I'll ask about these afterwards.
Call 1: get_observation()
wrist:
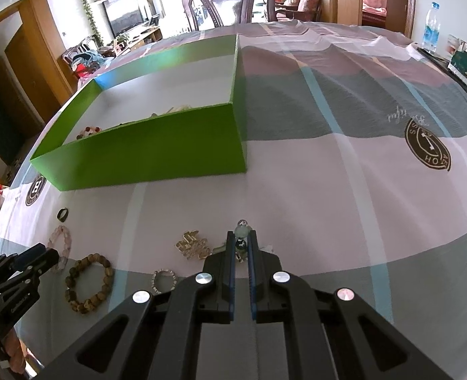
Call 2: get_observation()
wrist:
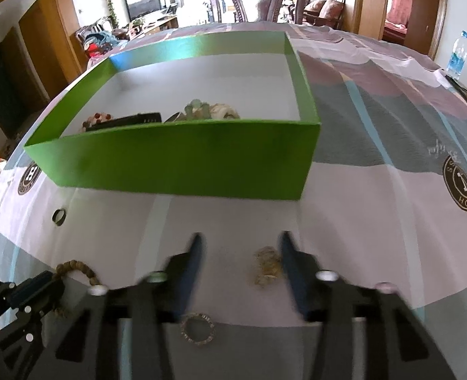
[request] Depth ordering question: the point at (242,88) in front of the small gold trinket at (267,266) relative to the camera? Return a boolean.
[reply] False
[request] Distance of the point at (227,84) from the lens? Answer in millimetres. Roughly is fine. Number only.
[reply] 255
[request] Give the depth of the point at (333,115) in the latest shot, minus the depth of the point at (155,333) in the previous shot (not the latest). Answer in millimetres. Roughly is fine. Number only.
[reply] 146
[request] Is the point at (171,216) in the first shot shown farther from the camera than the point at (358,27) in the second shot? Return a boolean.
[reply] False
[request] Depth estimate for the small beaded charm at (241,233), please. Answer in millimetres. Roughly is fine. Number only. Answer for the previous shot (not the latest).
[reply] 118
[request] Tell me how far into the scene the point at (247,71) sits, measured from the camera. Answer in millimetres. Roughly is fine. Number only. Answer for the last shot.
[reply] 257
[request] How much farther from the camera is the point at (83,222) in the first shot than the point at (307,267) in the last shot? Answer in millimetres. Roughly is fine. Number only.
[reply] 108
